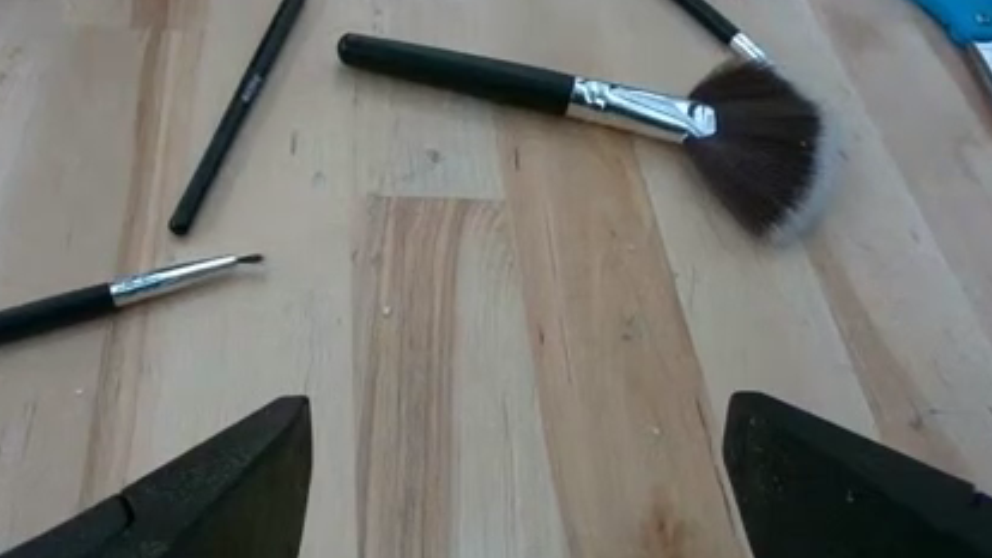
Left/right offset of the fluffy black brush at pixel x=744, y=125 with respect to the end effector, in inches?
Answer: right: 3.0 inches
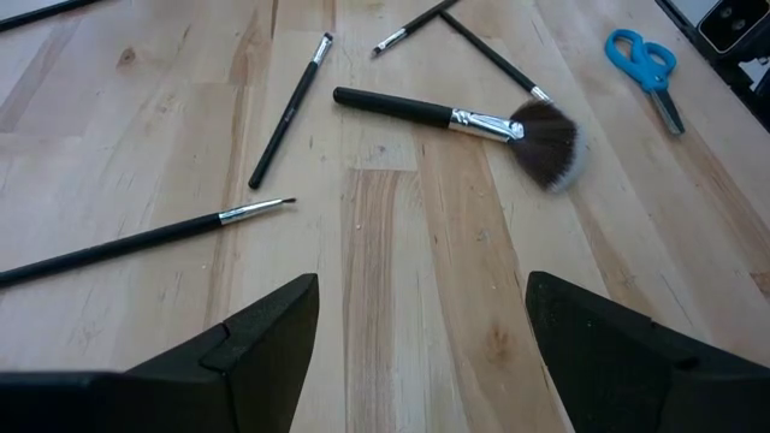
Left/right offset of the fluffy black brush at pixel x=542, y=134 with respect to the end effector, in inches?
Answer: right: 3.1 inches
